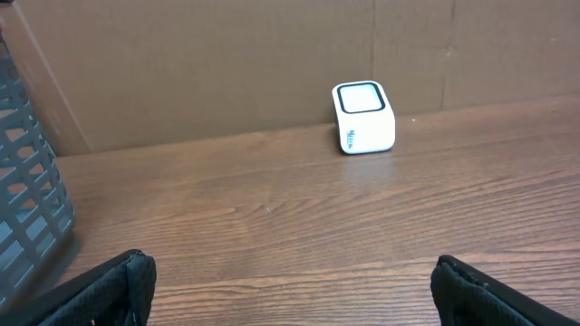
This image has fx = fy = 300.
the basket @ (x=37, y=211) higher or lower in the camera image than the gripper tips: Higher.
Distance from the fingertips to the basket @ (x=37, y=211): 32.2 centimetres.
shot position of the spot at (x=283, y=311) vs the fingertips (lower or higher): Lower.
